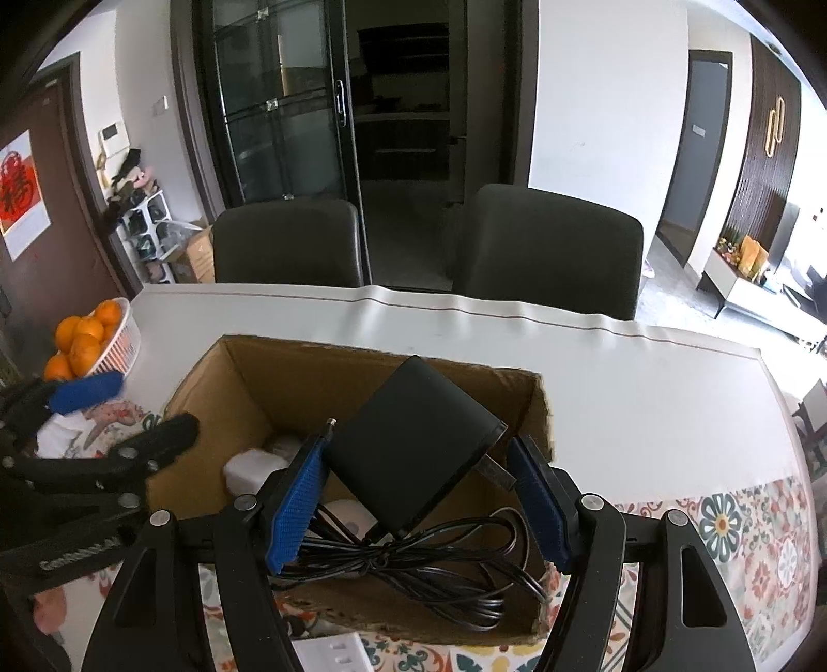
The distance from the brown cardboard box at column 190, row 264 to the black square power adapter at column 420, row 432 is 1830 millimeters.
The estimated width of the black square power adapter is 49 millimeters.
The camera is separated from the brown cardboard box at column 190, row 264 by 1353 millimeters.
